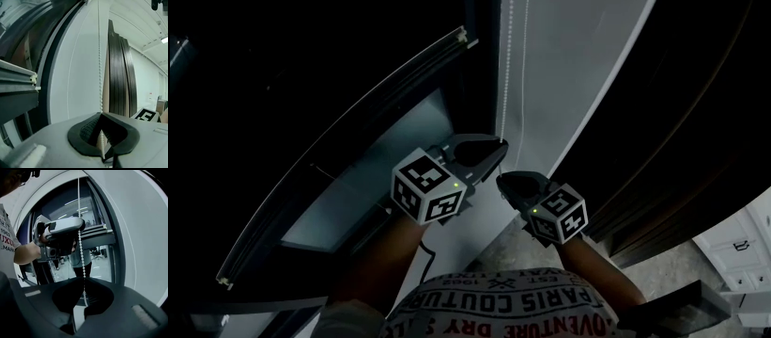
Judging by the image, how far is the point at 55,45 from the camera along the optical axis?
241 millimetres

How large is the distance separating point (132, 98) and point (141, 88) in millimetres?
1930

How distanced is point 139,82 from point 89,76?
2.266 m

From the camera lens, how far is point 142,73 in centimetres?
155.5

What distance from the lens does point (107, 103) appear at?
0.330 m

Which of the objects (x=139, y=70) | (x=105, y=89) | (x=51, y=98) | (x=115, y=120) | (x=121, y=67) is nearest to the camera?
(x=115, y=120)

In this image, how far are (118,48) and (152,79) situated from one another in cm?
310.3

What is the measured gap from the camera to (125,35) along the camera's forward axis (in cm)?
130.5

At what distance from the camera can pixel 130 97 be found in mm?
446

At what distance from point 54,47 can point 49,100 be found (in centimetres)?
23.1

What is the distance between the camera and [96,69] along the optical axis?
0.930 ft

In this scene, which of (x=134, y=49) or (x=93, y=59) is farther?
(x=134, y=49)

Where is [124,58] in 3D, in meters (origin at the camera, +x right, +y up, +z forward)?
(0.400, 0.270, 0.476)

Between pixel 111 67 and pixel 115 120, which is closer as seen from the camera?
pixel 115 120

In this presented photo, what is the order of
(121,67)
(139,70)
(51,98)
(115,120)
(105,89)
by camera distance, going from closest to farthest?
(115,120) < (51,98) < (105,89) < (121,67) < (139,70)

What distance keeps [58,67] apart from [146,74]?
302.4 cm

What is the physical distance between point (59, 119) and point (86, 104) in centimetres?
14.8

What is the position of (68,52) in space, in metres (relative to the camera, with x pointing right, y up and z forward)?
(-0.083, 0.156, 0.277)

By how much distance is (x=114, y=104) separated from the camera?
13.77 inches

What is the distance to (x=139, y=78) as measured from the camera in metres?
1.523

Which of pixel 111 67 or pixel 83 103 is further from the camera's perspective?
pixel 111 67

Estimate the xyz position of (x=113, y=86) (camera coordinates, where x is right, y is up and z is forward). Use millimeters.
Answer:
(187, -19, 345)

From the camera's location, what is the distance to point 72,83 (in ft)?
0.888
